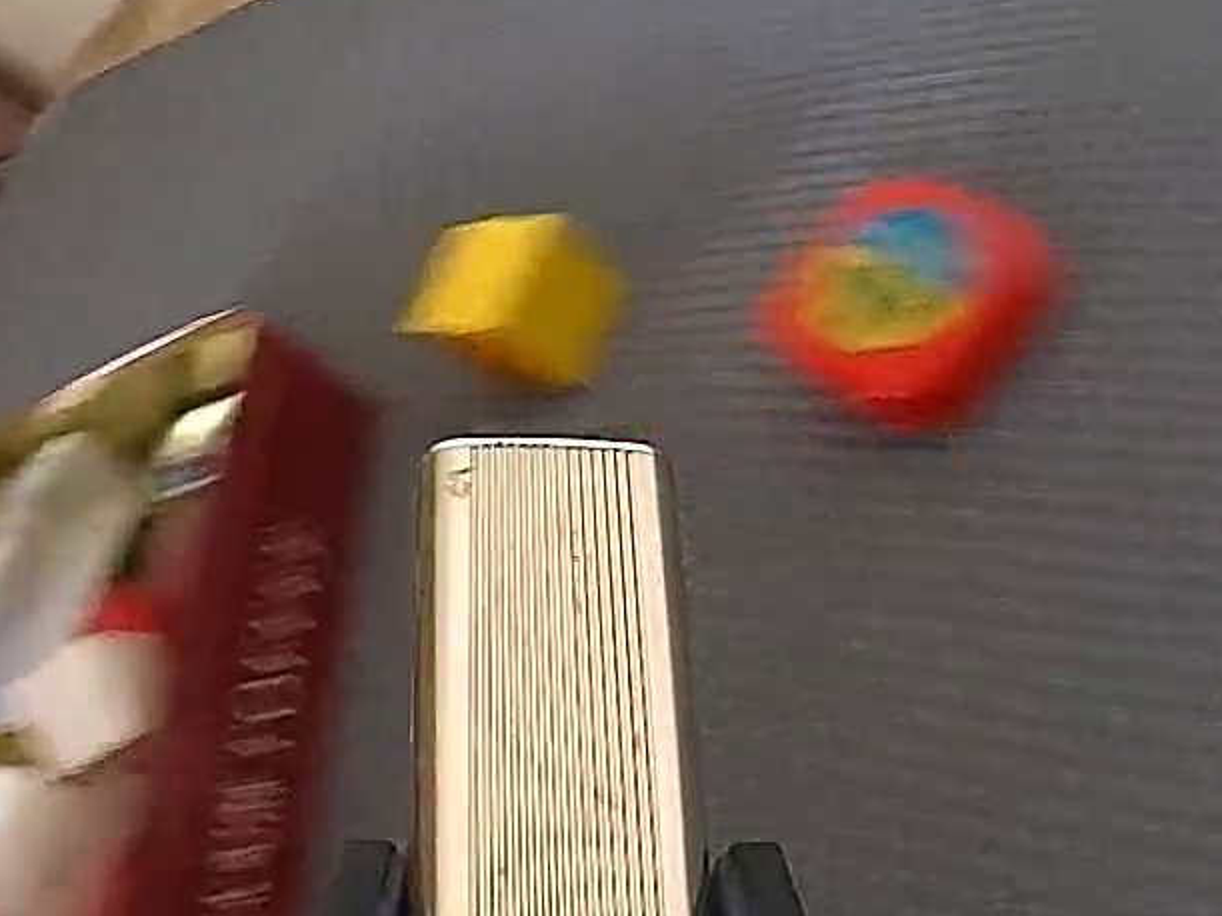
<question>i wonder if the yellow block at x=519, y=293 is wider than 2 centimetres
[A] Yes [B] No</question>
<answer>A</answer>
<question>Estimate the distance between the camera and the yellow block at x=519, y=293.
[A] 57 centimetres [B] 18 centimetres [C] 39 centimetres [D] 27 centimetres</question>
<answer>D</answer>
